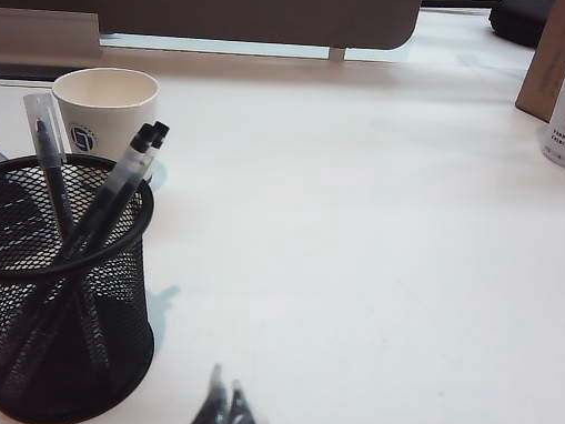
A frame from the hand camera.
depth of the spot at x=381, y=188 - 44 cm.
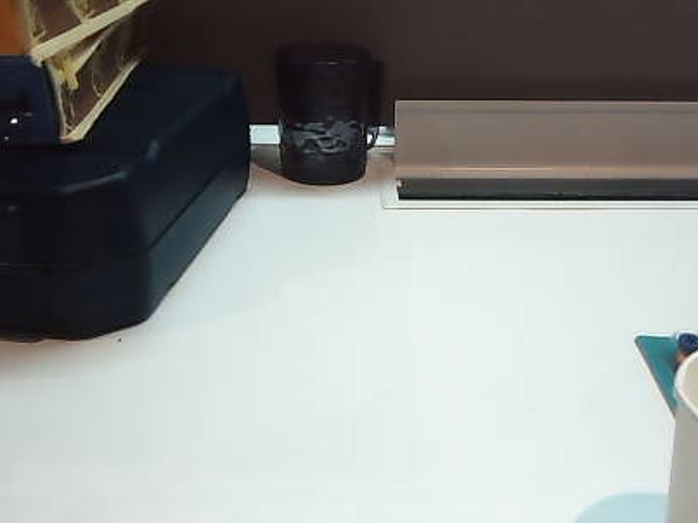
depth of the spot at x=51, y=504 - 32 cm.
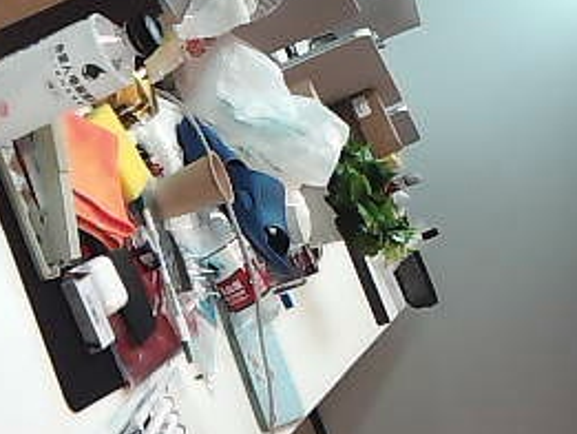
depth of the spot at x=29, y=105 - 83 cm.
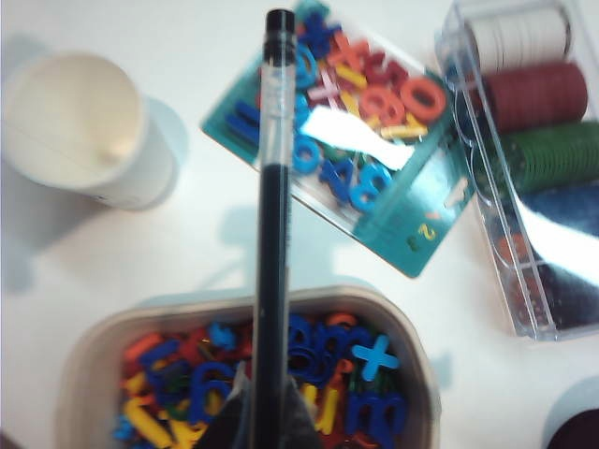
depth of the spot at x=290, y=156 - 10 cm.
